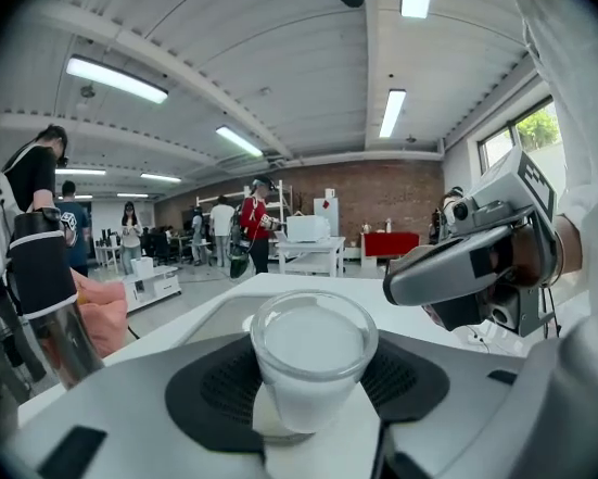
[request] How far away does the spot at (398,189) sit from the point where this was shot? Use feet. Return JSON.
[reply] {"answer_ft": 11.5}
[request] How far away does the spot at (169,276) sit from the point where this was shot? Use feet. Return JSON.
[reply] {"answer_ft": 6.9}
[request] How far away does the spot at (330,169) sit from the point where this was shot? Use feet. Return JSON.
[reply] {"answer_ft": 13.2}
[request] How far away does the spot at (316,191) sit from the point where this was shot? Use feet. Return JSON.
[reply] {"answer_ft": 13.7}
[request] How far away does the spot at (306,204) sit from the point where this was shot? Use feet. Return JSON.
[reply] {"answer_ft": 14.1}
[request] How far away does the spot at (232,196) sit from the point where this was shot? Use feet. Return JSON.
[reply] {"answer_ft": 14.5}
